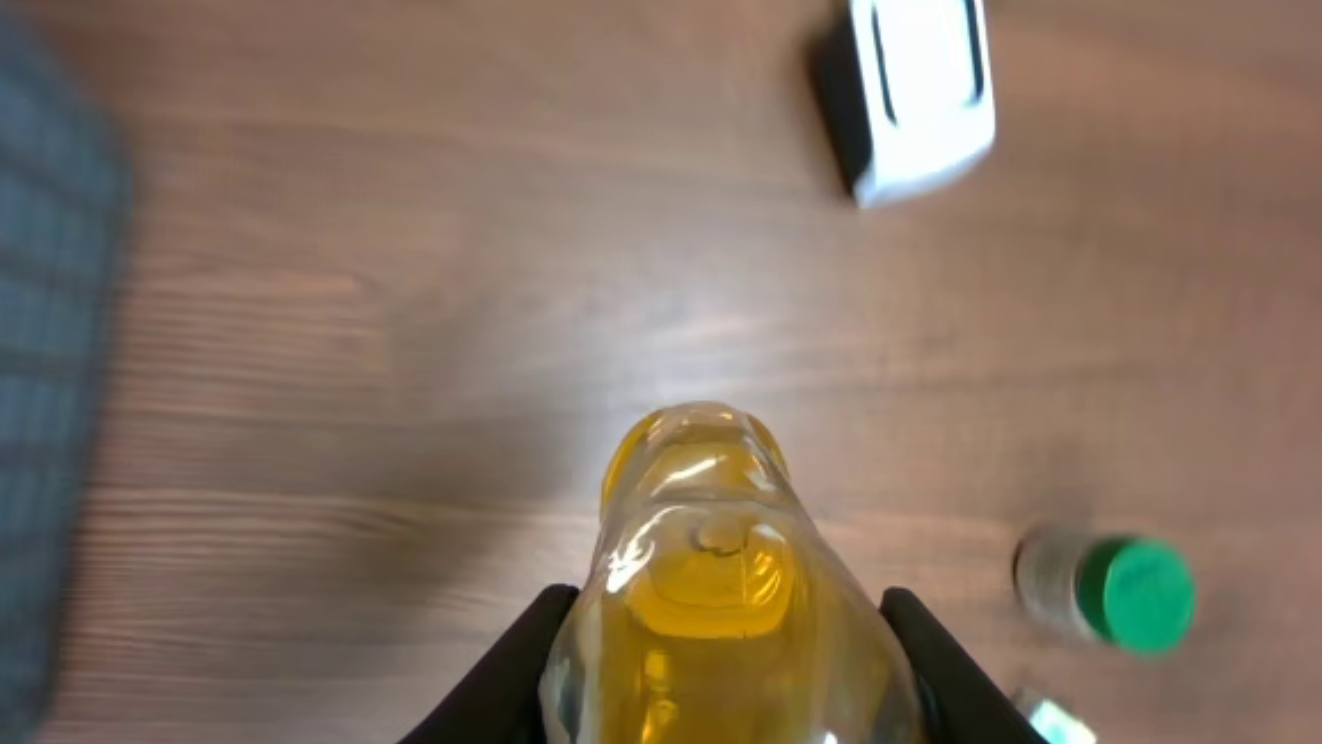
### What width must the gripper clear to close on the bottle @ <1108, 584>?
1: 6 centimetres 2: 42 centimetres 3: 22 centimetres 4: 12 centimetres
1

### How far off is the bottle @ <1108, 584> from whoever took this picture?
1: 123 centimetres 2: 43 centimetres 3: 208 centimetres 4: 73 centimetres
2

